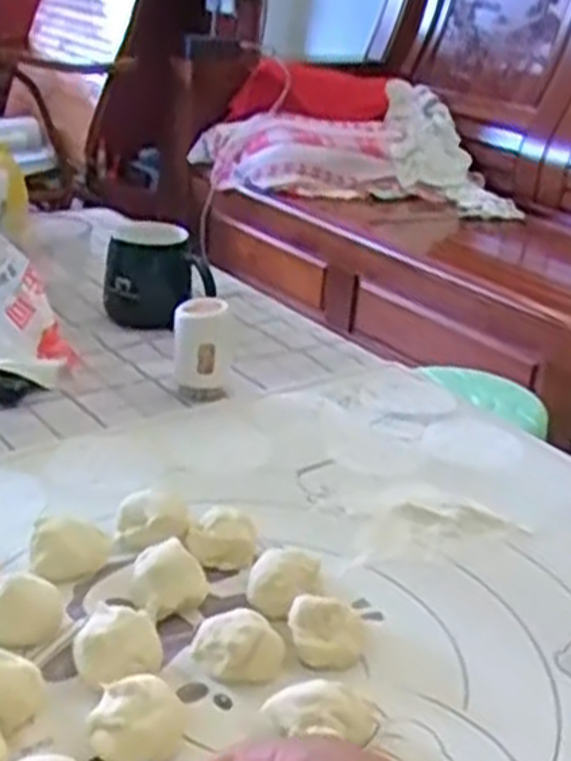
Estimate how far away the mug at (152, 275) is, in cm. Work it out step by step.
Opposite edges: (103, 285), (216, 285)
True size ~ 11.8 cm
Apparent size = 216 - 103 = 113 px
Focal length ~ 1020 px
Distance = focal length * true size / apparent size = 1020 * 11.8 / 113 = 106.5 cm
